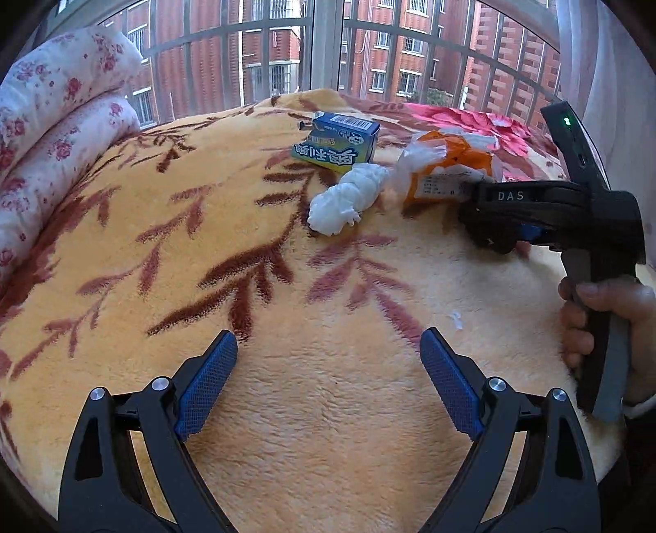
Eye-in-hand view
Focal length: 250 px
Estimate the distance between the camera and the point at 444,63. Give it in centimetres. 48.4
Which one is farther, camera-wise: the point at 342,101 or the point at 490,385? point at 342,101
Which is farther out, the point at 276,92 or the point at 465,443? point at 276,92
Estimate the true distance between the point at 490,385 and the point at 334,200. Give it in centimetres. 15.7
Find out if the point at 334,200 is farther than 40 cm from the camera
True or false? false
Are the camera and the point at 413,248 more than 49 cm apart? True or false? false
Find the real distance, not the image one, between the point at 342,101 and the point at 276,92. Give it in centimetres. 21.9
